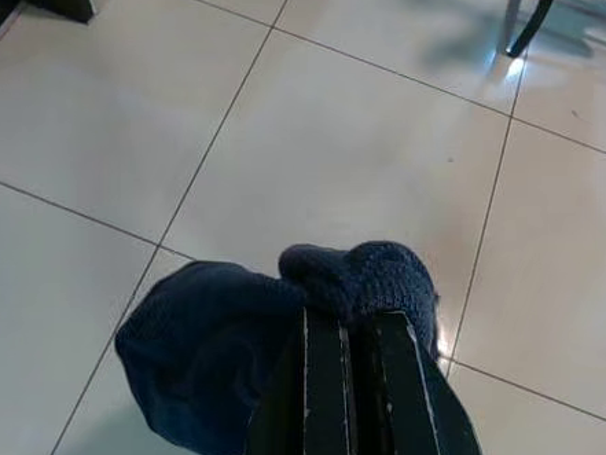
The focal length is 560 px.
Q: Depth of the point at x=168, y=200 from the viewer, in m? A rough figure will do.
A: Close to 0.93 meters.
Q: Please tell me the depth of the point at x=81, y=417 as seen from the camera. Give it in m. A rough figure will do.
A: The camera is 0.81 meters from the point at x=81, y=417.
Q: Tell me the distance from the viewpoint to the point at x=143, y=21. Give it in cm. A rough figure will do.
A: It's roughly 104 centimeters from the lens.
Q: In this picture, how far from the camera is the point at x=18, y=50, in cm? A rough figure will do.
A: The point at x=18, y=50 sits about 97 centimeters away.
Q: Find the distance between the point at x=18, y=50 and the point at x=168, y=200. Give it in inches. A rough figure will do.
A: Best guess: 15 inches.
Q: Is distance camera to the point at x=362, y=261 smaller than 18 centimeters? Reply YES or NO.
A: YES.
